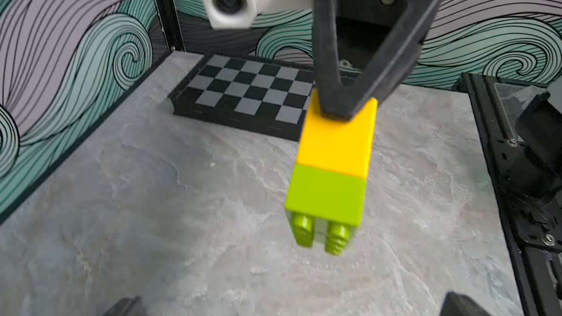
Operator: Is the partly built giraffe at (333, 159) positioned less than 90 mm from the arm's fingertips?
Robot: yes
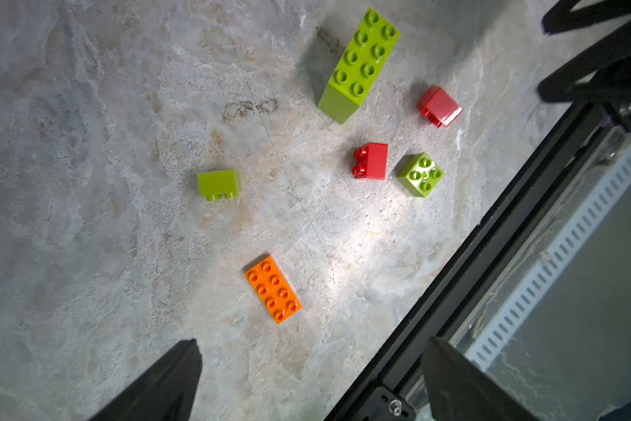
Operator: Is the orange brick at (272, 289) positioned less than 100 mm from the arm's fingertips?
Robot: no
